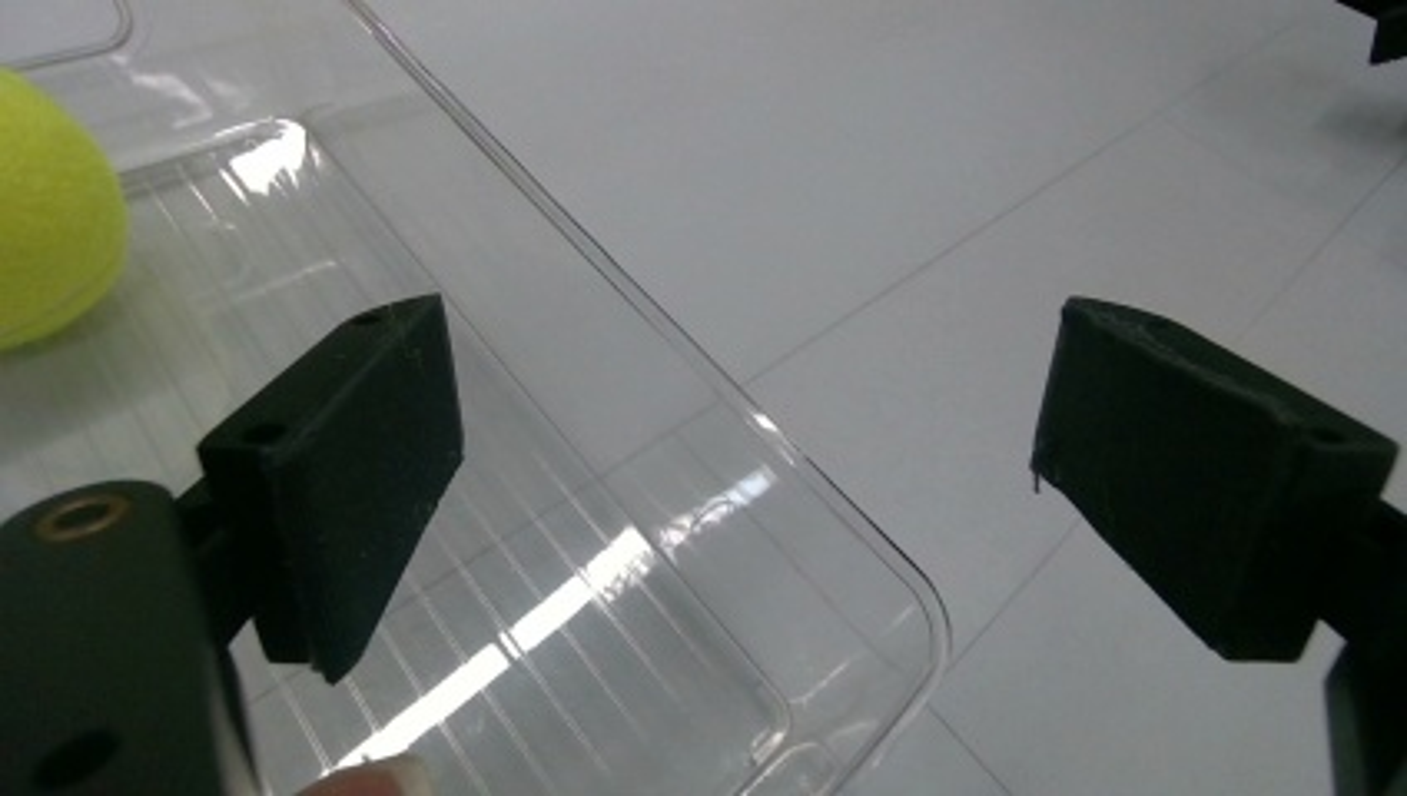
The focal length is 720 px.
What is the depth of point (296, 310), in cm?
19.7
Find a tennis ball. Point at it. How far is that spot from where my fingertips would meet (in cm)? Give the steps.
Where the fingertips would meet: pixel (735, 367), depth: about 10.8 cm
Tennis ball: pixel (61, 190), depth: about 15.9 cm
Ahead = object depth - fingertip depth = 15.9 - 10.8 = 5.1 cm
Right of the fingertips: about -14.7 cm
Down from the fingertips: about -4.2 cm
Straight-line distance = sqrt(ahead^2 + right^2 + down^2) = sqrt(5.1^2 + (-14.7)^2 + (-4.2)^2) = 16.1 cm
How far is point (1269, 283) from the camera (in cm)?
28.5
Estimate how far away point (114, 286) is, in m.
0.19
